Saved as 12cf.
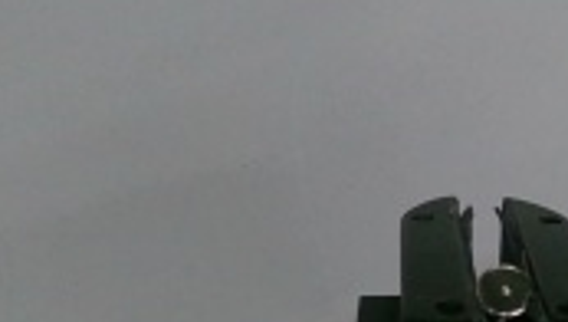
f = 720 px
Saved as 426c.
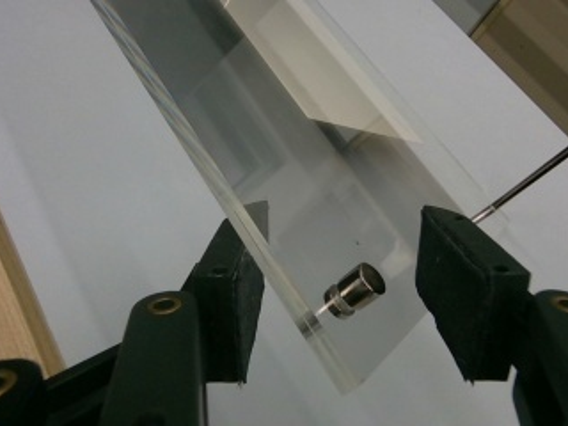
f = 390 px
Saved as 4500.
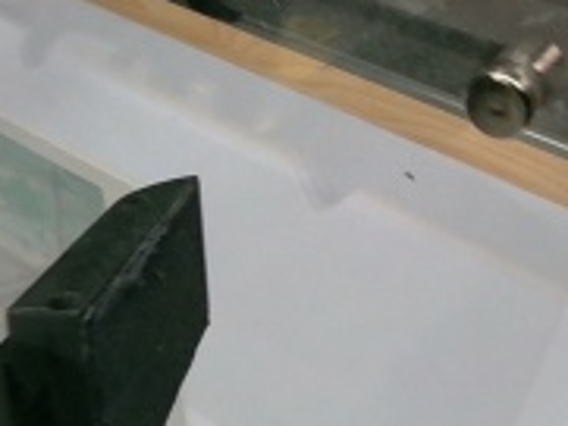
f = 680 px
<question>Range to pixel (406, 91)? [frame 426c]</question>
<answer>Looks like 31.3 centimeters.</answer>
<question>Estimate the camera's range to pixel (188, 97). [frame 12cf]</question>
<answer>Approximately 15.5 centimeters.</answer>
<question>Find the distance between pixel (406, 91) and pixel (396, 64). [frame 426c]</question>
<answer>I get 3.6 centimeters.</answer>
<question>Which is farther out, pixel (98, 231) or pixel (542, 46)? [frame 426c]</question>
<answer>Farther: pixel (542, 46)</answer>
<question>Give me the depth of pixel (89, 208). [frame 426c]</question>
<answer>Its depth is about 16.2 centimeters.</answer>
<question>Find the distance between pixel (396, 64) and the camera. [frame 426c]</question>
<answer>About 33.3 centimeters.</answer>
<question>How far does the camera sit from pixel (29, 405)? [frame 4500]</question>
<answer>It's roughly 7.2 centimeters from the lens.</answer>
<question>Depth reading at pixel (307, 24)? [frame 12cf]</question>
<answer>About 16.0 centimeters.</answer>
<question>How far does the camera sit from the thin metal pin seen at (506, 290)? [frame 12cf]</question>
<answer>Looks like 8.4 centimeters.</answer>
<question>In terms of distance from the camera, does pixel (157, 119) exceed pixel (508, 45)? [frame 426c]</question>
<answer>Nope</answer>
